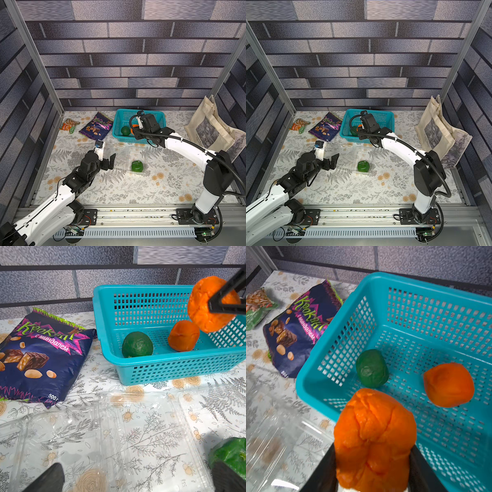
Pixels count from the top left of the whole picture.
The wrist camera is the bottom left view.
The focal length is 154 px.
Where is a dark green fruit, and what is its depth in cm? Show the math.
Position in the image: (137, 344)
Opposite edges: (122, 345), (152, 342)
Span in the image = √((152 - 122)² + (345 - 342)²) = 30 px
Physical span ≈ 6.5 cm
Depth = focal length · physical span / span in the image = 154 · 6.5 / 30 = 33.4 cm
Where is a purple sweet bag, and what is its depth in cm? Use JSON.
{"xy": [29, 357], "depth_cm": 27.8}
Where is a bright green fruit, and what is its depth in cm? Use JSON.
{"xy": [238, 463], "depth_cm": 20.3}
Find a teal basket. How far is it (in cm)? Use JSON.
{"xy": [187, 369], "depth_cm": 32.2}
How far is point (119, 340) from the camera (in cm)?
41.3
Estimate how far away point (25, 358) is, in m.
0.276
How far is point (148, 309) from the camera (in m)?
0.425
